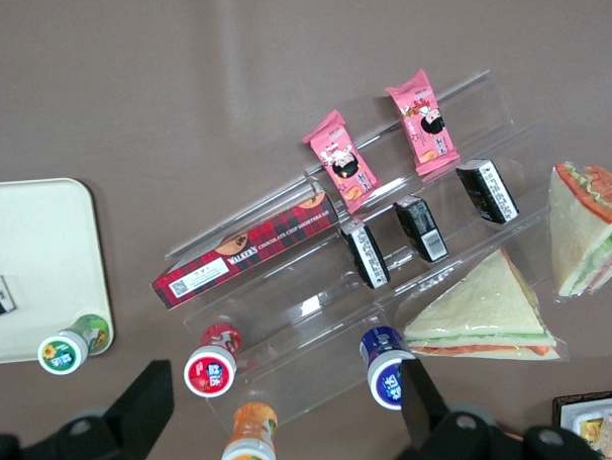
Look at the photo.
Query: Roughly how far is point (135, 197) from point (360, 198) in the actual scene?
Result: Roughly 32.2 cm.
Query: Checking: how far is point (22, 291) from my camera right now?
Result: Looks like 58.4 cm.
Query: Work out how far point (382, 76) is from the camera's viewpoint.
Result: The depth is 54.7 cm.
